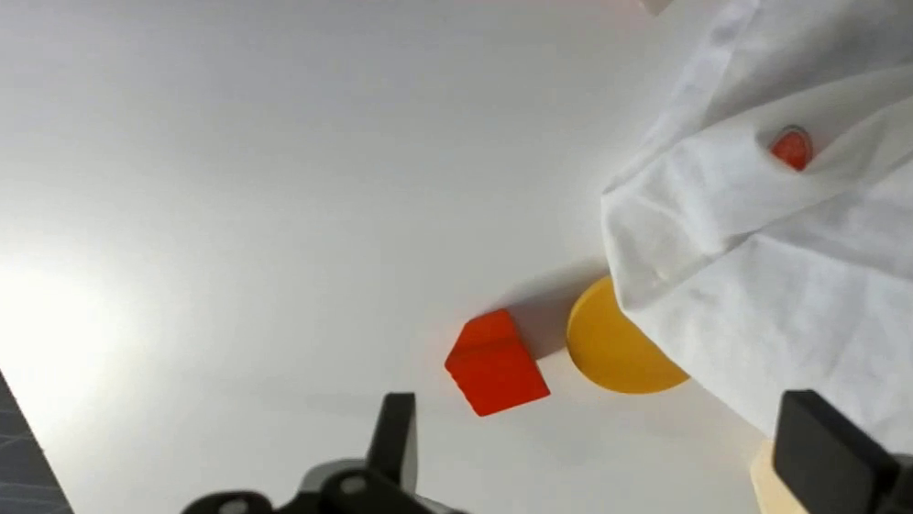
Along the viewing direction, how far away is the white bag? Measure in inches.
8.7 inches
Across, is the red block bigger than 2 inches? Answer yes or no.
no
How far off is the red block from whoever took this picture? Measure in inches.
13.0 inches
